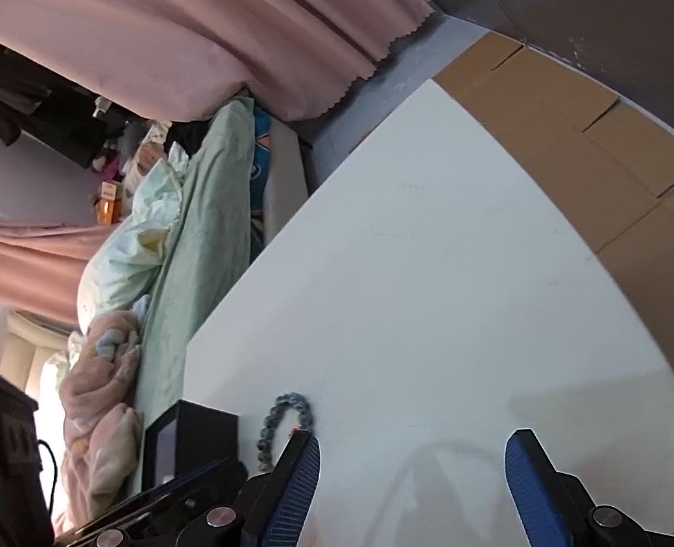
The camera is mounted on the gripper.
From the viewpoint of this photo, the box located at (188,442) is 28.4 centimetres away.
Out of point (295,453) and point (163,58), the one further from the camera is point (163,58).
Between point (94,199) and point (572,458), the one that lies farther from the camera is point (94,199).
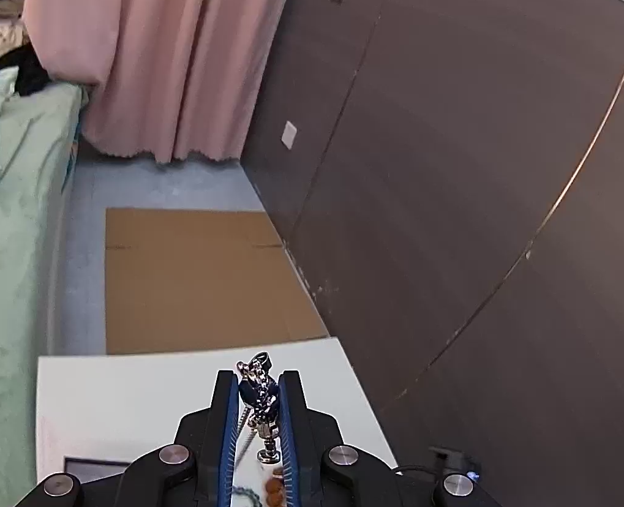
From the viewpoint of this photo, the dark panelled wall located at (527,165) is 63.3 centimetres away.
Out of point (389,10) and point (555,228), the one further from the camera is point (389,10).
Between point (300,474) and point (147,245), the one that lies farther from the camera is point (147,245).
